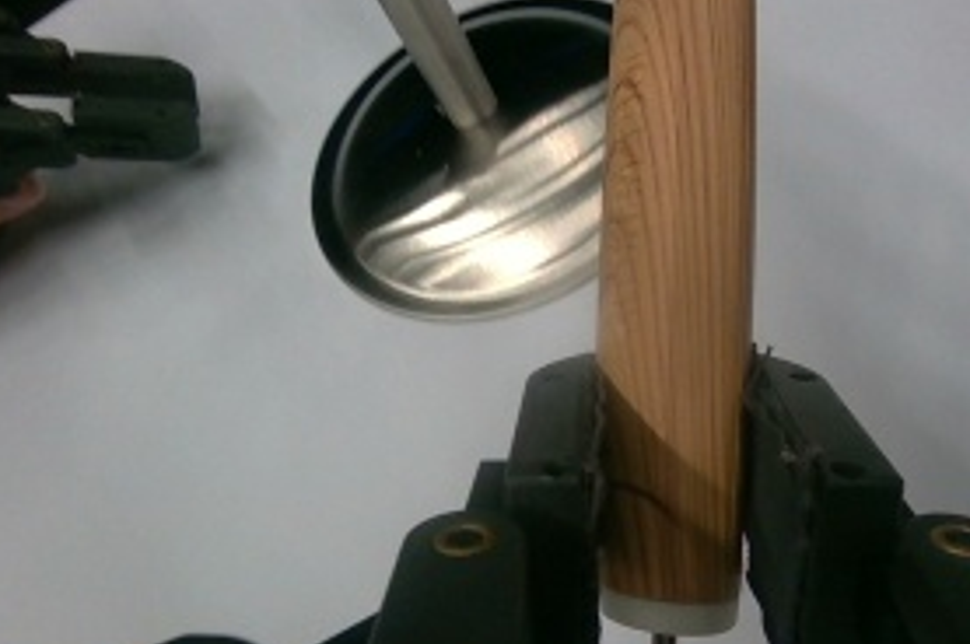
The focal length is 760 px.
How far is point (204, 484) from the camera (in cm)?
25.3
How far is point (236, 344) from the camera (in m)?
0.27
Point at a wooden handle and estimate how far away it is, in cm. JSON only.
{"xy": [681, 110], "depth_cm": 9.6}
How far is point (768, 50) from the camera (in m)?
0.27
